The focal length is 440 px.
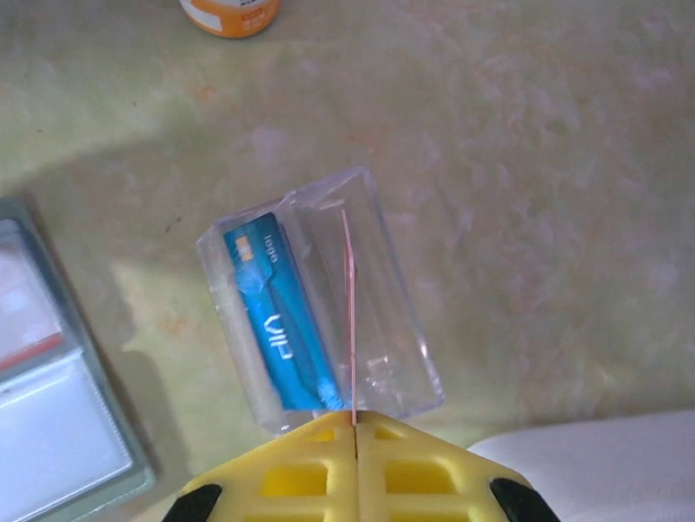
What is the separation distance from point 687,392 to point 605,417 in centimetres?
5.7

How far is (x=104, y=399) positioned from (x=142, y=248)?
7.6 centimetres

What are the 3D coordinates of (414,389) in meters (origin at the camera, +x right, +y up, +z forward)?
(0.028, -0.054, 0.183)

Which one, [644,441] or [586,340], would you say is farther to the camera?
[586,340]

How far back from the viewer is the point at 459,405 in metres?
0.245

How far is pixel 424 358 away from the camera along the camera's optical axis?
18.3 cm

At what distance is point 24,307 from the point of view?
8.02 inches

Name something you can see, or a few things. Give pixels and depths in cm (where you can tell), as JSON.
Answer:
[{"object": "thin red card", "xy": [352, 316]}, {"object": "blue card", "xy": [279, 316], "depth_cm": 19.6}, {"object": "holder", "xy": [51, 407], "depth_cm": 20.7}]

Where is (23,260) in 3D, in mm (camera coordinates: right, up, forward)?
(-153, 0, 204)

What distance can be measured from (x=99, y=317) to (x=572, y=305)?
0.855ft

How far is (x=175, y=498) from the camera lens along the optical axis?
222 millimetres

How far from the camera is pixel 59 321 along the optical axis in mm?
207

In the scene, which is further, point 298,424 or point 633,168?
point 633,168

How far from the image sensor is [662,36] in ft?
0.880

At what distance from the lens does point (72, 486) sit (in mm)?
208

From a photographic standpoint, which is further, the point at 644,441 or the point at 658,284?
the point at 658,284

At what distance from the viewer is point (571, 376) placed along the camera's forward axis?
0.255m

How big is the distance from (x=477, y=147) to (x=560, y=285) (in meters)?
0.094
